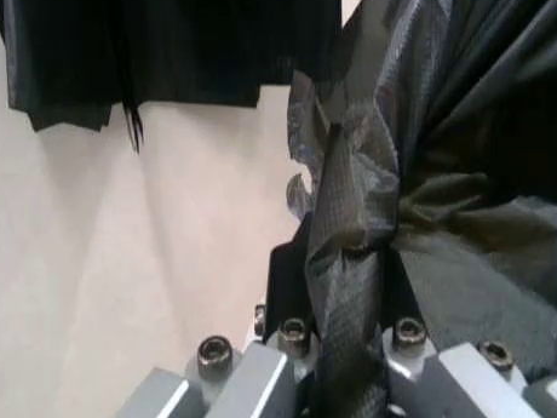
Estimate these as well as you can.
What depth does the camera see the spot at pixel [28, 166] at in metres? Reply in plain English. It's about 0.338 meters away.
Please report the distance between the lens and the spot at pixel [181, 169]. (in metres) Reply in plain English. I'd estimate 0.404 meters.
Compare the depth of the spot at pixel [107, 313] and the spot at pixel [235, 7]. Which is farther? Reply in plain English. The spot at pixel [107, 313] is further away.
Give the depth of the spot at pixel [245, 248] relative to the camera. (in metres) Reply in plain English. Somewhere near 0.461 meters.
How far is the spot at pixel [250, 59] from me, looking through this camera in metres? Reply in plain English. The spot at pixel [250, 59] sits about 0.360 meters away.
